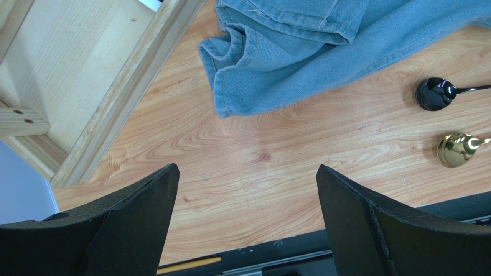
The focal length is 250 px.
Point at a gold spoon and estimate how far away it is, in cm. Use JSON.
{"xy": [458, 149], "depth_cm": 27.6}
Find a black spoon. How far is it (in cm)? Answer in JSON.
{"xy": [435, 94], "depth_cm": 27.9}
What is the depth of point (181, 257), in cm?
37.3
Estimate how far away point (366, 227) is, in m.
0.09
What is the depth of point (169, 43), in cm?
32.9
